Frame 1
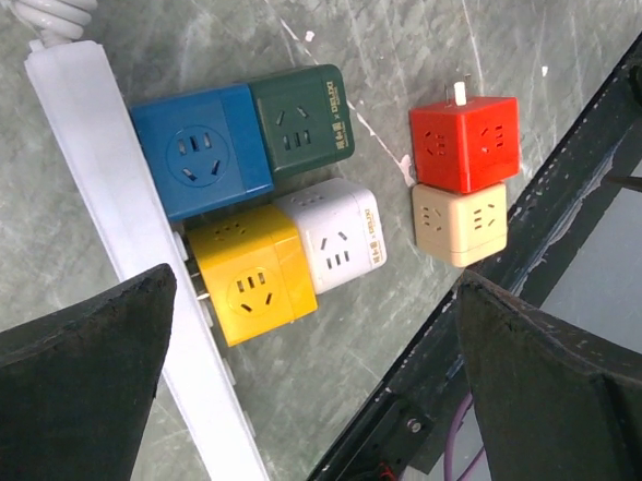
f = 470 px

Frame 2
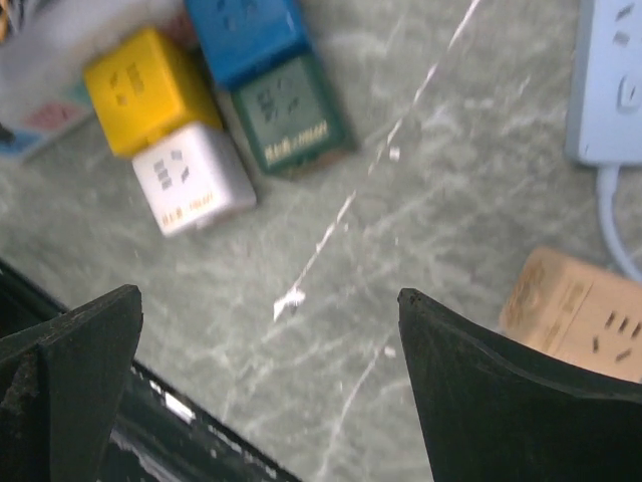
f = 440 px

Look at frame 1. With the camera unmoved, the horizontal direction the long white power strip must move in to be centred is right.
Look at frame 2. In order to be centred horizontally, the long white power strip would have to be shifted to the left.
